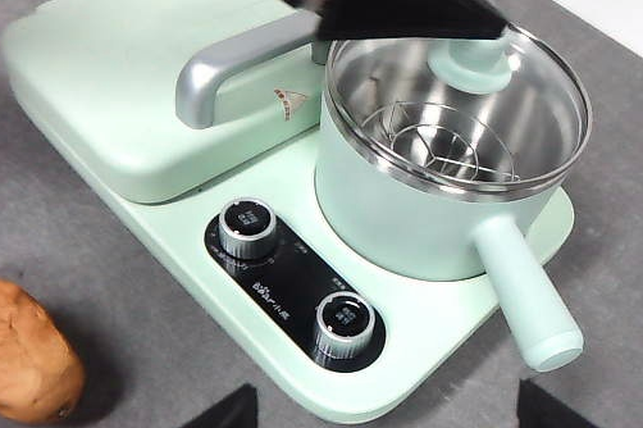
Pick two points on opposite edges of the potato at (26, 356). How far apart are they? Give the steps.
Actual span ≈ 7.1 cm
Opposite edges: (26, 292), (26, 422)
Span in pixels = 422 - 292 = 130 px
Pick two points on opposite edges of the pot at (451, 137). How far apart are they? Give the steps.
Actual span ≈ 14.3 cm
Opposite edges: (317, 192), (548, 199)
Span in pixels = √((548 - 317)² + (199 - 192)²) = 231 px
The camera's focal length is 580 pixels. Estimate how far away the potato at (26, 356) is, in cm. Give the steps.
Depth = focal length · actual span / span in pixels = 580 · 7.1 / 130 = 31.7 cm
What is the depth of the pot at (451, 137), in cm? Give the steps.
Depth = focal length · actual span / span in pixels = 580 · 14.3 / 231 = 35.9 cm
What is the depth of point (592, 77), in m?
0.637
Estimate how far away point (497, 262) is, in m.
0.313
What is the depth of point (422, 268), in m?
0.357
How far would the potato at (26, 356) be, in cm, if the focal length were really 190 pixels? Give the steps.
Depth = focal length · actual span / span in pixels = 190 · 7.1 / 130 = 10.4 cm
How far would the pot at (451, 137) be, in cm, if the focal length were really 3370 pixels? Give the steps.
Depth = focal length · actual span / span in pixels = 3370 · 14.3 / 231 = 208.6 cm
